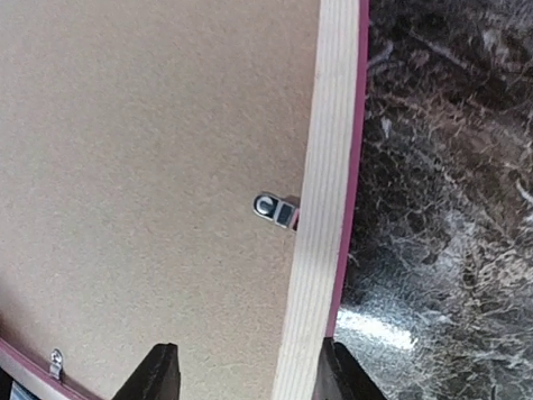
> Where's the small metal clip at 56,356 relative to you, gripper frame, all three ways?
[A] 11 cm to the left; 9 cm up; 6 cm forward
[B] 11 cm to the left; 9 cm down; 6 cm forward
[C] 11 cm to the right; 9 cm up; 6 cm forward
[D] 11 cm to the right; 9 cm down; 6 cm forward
B
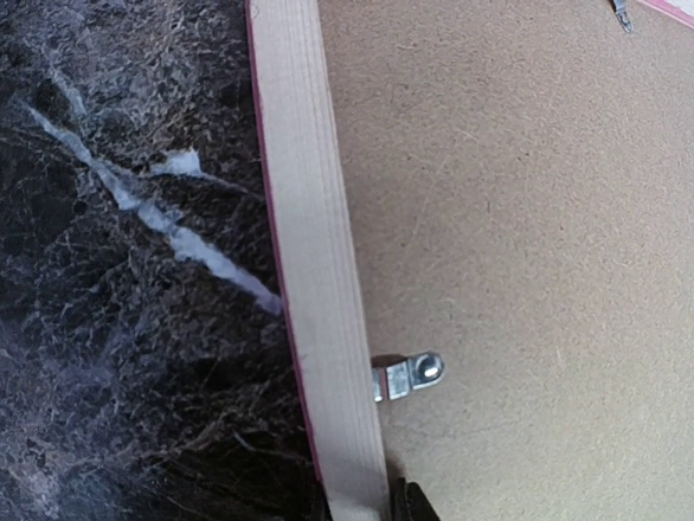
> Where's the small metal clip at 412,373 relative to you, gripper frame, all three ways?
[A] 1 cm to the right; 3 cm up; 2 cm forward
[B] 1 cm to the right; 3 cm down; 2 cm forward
A
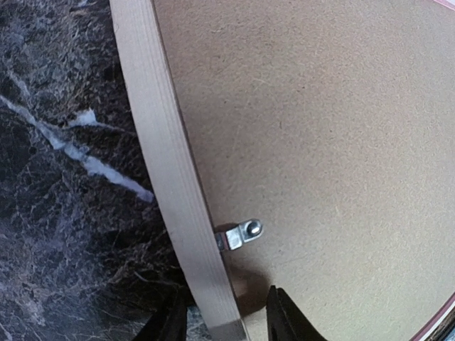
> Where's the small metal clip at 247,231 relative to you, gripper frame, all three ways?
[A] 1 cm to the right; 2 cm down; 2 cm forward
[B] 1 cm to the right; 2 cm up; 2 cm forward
B
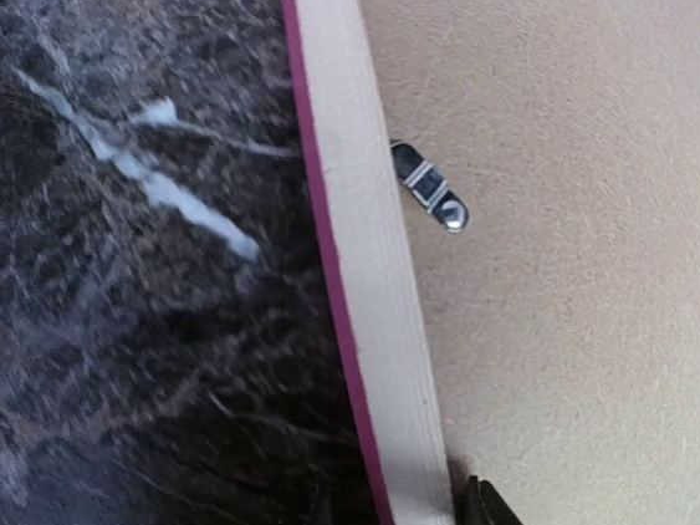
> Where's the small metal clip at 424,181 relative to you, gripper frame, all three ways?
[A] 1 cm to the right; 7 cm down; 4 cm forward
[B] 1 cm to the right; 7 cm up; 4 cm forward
B
